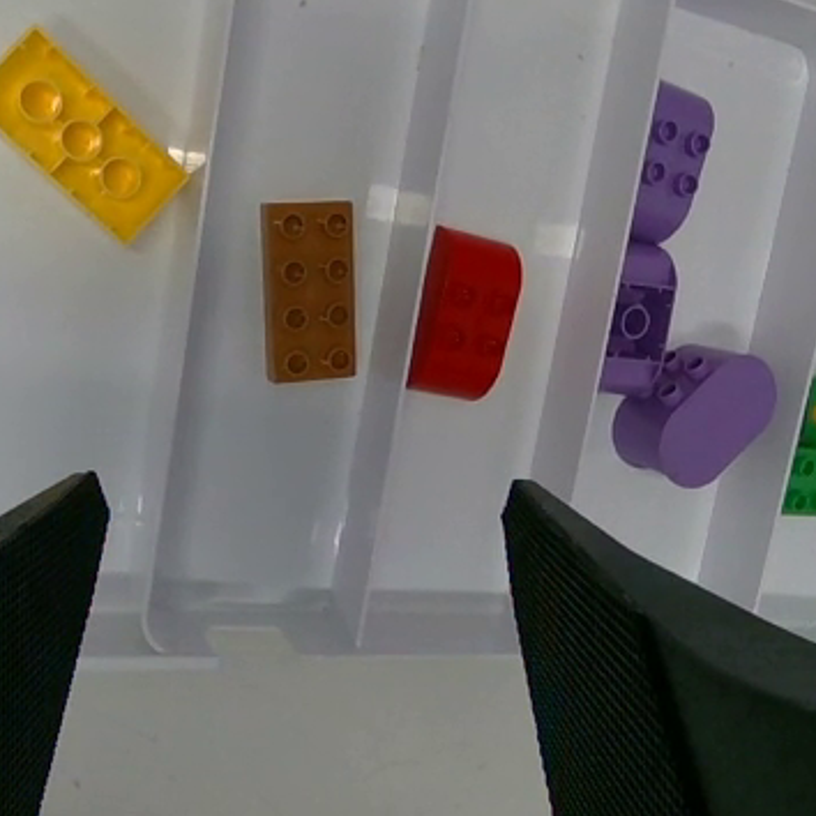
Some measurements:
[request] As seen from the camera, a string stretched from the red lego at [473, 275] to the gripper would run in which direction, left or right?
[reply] left
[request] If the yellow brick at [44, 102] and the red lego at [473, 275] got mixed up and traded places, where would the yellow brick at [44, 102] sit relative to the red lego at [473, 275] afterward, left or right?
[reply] right
